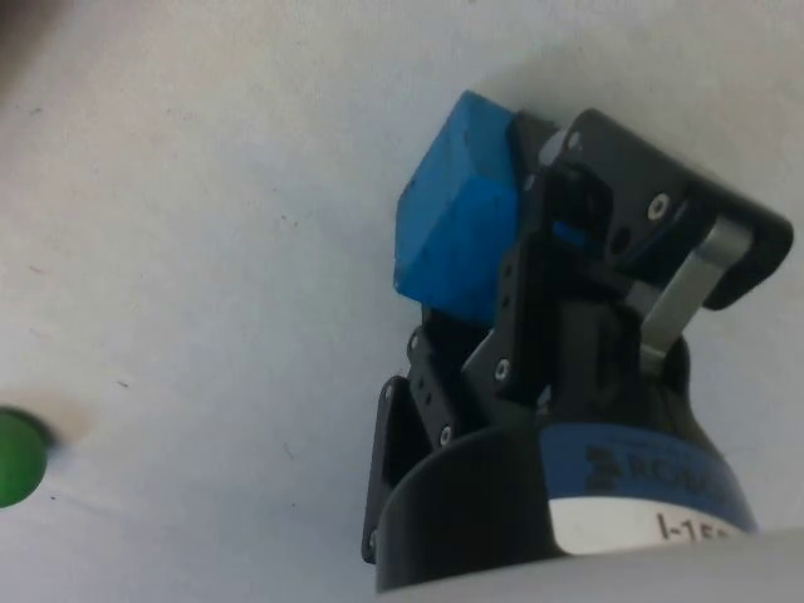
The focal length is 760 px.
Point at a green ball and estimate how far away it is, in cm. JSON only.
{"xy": [23, 446], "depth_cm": 34.8}
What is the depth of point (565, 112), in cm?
24.8
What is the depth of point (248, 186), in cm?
27.2
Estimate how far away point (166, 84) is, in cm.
24.5
